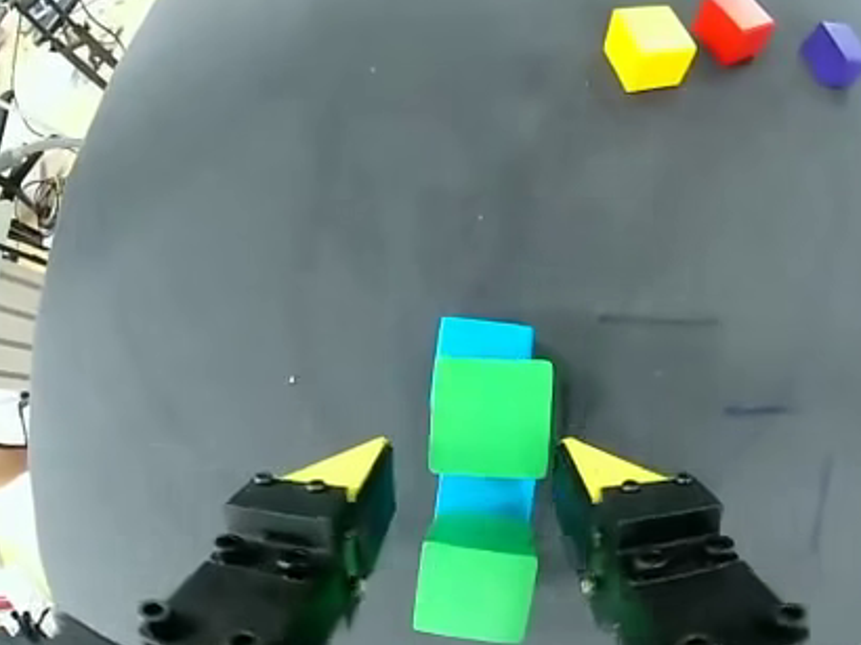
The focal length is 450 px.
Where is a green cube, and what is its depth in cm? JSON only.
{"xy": [492, 404], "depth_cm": 10.6}
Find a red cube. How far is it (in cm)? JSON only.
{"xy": [731, 26], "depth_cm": 17.1}
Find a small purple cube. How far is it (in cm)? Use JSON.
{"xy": [834, 49], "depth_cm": 16.8}
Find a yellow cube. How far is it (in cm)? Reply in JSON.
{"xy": [652, 49], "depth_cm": 16.2}
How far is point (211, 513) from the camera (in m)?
0.155
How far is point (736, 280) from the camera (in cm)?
16.9
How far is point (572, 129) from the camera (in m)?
0.186
